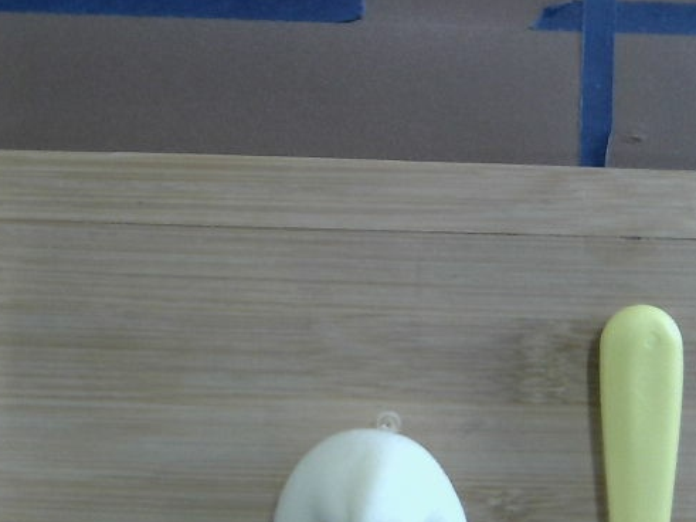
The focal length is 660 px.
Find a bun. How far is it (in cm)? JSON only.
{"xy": [370, 495], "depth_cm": 15.1}
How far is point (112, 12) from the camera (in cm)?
19.8
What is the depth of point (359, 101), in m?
0.197
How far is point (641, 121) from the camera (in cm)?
19.7
